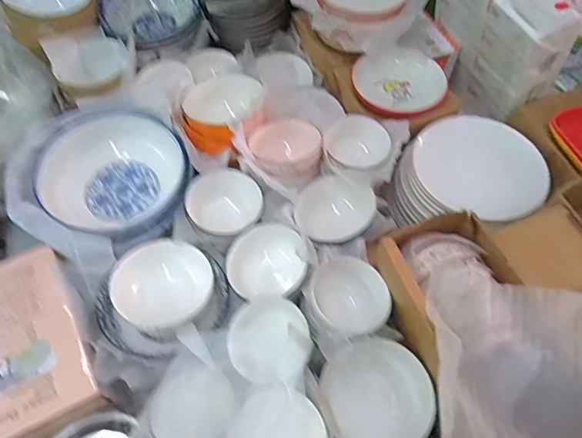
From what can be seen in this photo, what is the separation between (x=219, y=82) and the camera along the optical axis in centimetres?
81.6

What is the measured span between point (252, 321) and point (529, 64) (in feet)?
2.137

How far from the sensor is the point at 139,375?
1.970 feet

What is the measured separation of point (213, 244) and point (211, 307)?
98 mm

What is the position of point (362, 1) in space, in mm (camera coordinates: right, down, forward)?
(151, -454, 922)

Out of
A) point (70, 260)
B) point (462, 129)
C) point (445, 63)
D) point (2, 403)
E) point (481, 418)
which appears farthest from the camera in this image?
point (445, 63)

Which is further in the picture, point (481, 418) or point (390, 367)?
point (390, 367)

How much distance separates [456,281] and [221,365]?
0.317 metres

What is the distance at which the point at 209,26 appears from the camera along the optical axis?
0.958 metres

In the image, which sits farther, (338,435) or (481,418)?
(338,435)

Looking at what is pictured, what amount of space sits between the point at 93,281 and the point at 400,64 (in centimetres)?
67.9

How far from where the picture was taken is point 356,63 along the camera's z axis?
85.5 cm

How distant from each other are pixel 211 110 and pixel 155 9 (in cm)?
31.7

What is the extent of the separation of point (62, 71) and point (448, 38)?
0.794 metres

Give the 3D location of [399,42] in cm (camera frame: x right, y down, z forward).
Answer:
(21.2, -34.2, 85.4)

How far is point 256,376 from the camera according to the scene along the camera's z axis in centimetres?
56.7

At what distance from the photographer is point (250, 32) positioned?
94.2cm

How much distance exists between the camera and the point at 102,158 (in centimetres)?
80.3

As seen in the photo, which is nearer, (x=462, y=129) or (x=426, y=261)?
(x=426, y=261)

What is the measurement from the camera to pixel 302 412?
0.537 m

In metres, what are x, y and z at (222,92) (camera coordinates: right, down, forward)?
(-0.127, -0.235, 0.820)

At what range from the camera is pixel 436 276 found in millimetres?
527

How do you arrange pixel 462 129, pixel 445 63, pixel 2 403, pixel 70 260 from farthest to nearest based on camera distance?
pixel 445 63 → pixel 462 129 → pixel 70 260 → pixel 2 403
